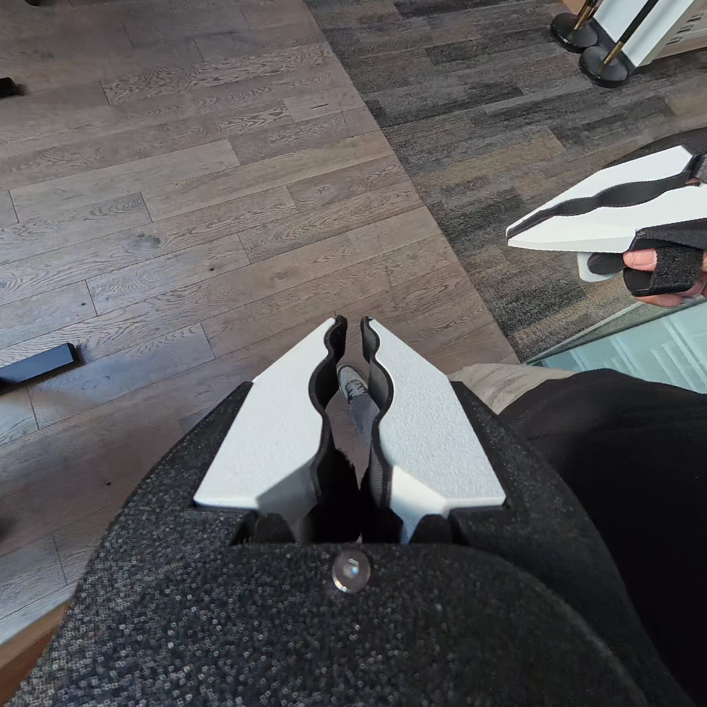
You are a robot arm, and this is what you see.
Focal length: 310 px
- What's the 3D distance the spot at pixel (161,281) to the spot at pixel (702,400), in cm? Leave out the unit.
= 148.4
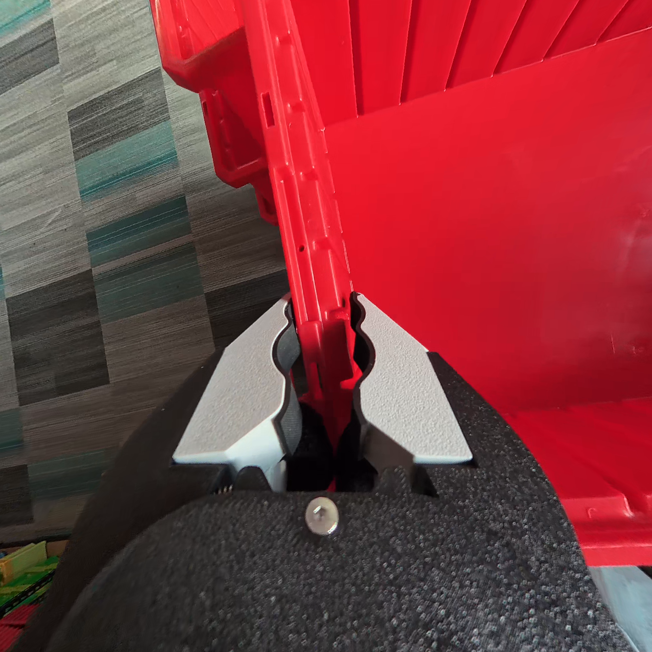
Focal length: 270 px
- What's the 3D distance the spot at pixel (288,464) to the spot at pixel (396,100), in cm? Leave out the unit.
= 24.8
